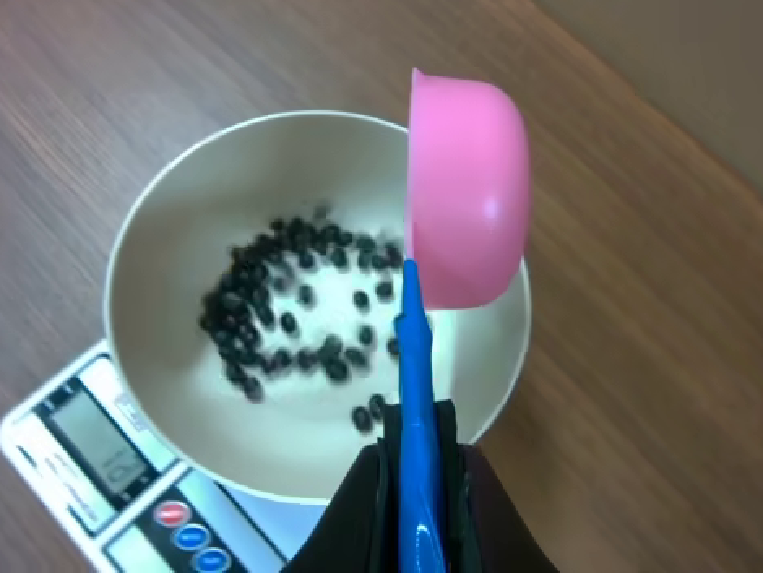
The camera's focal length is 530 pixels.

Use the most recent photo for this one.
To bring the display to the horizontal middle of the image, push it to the right.
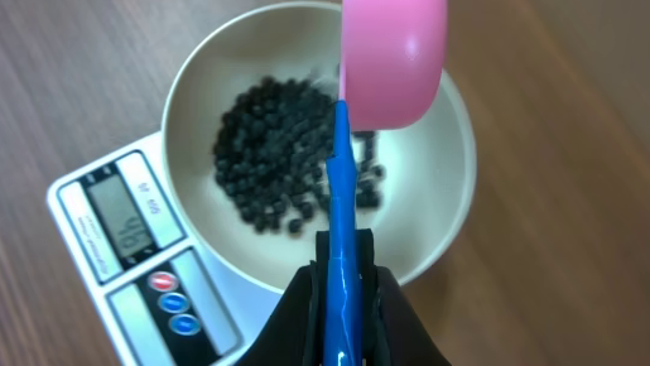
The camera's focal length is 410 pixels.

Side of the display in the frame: left.
